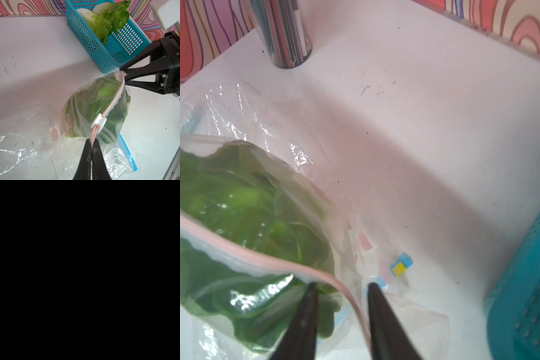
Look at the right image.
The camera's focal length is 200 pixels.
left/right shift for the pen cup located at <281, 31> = Left by 10.2 centimetres.
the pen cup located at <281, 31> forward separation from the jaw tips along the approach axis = 33.7 centimetres.
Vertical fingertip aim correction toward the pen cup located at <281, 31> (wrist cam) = Up.
